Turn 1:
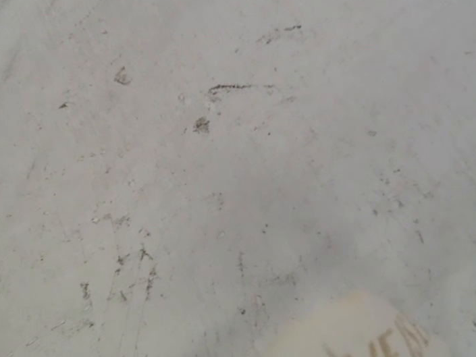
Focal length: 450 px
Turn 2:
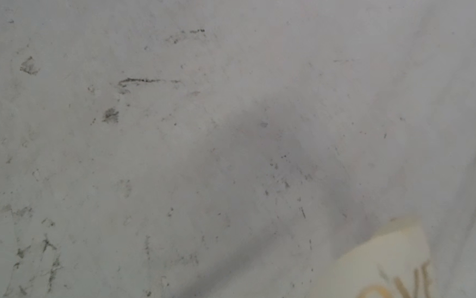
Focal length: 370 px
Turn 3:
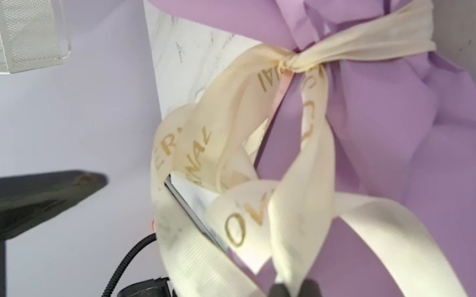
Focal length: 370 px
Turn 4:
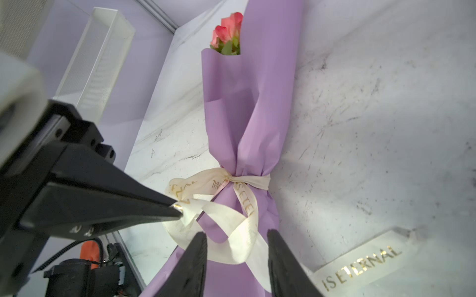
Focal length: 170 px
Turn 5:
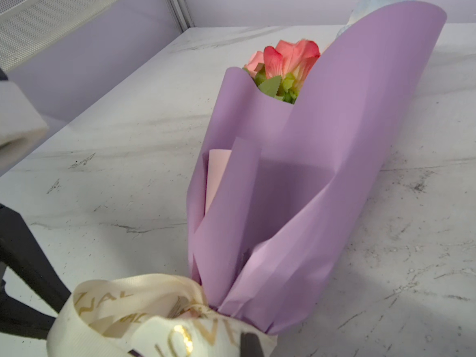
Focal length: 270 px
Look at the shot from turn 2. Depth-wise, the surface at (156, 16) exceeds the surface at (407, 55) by three centimetres.
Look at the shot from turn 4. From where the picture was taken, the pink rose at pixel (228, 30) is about thirty-one centimetres away.
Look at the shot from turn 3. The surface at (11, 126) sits sixty-five centimetres from the camera.
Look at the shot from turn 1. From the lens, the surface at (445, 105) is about twenty centimetres away.
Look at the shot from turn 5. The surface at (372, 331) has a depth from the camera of seventeen centimetres.
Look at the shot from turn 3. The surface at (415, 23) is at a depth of eleven centimetres.
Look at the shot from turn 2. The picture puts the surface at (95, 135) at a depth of twenty centimetres.
